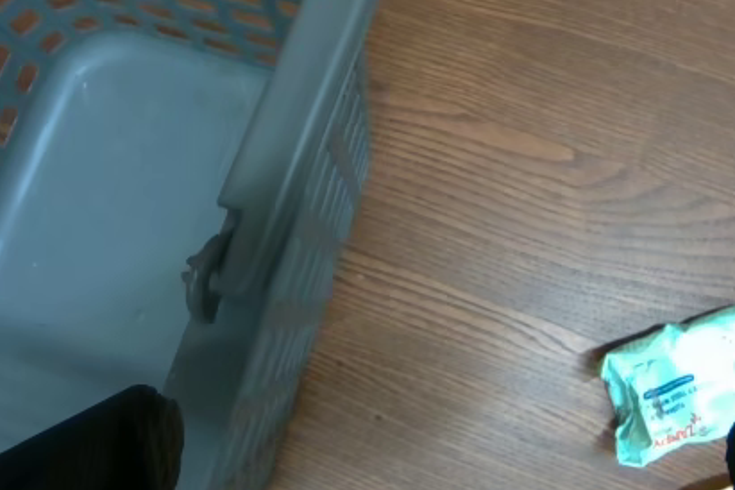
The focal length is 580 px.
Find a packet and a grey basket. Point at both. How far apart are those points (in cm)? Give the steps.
Packet: at (684, 376), depth: about 36.6 cm
Grey basket: at (122, 111), depth: about 39.8 cm
Offset across the image: about 41.2 cm
Depth offset = 39.8 - 36.6 = 3.2 cm
Distance = sqrt(offset across the image^2 + depth offset^2) = sqrt(41.2^2 + 3.2^2) = 41.3 cm
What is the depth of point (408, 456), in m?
0.382
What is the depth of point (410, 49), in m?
0.431
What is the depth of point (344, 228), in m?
0.374
